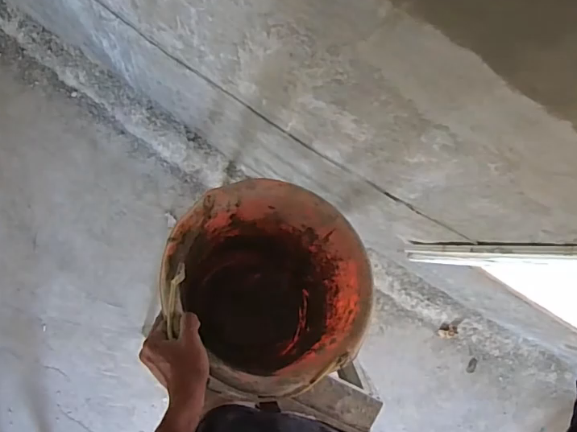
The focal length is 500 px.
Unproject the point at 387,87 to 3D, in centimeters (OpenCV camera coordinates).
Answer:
(20.2, -26.8, 99.9)

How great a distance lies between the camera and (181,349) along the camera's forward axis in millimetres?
563

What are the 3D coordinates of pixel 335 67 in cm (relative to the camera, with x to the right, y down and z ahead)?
(9.6, -32.0, 103.6)

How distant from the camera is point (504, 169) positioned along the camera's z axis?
101.5cm

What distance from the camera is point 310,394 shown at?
80.5cm

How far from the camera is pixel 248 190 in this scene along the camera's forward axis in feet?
2.258

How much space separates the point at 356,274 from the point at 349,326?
0.260 ft

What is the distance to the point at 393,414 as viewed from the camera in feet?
8.995

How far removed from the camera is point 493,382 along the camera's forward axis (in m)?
2.848

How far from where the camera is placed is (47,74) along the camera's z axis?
2.488m

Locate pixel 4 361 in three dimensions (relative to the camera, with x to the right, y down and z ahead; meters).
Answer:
(-1.607, 0.806, 2.337)

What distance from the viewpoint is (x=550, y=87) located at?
0.675 m

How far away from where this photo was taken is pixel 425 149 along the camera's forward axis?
1151 mm
